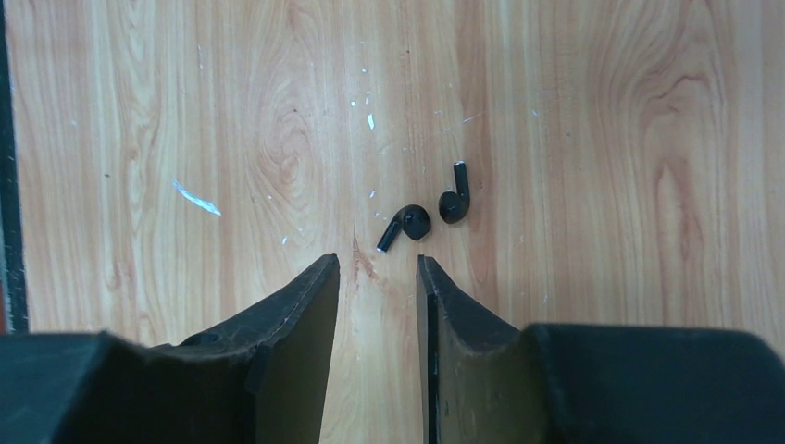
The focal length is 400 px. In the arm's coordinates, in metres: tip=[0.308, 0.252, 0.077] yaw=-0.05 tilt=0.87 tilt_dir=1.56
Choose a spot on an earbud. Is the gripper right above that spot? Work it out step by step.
Earbud: pixel (410, 221)
Going straight down, the gripper lands at: (384, 253)
Error right in the picture ≈ 0.013 m
Error up in the picture ≈ 0.016 m
Picture right, in the arm's axes = (cos(yaw), sin(yaw)) = (cos(-0.05), sin(-0.05)) = (0.999, -0.050)
Picture up, in the arm's axes = (-sin(yaw), cos(yaw)) = (0.050, 0.999)
Move = error right × picture right + error up × picture up = 0.013 × (0.999, -0.050) + 0.016 × (0.050, 0.999) = (0.014, 0.015) m
Goal = tip + move = (0.308, 0.252) + (0.014, 0.015) = (0.322, 0.267) m
Length of the move = √(0.014² + 0.015²) = 0.021 m
Lined up (within 0.02 m)? 0.021 ≥ 0.02, so no
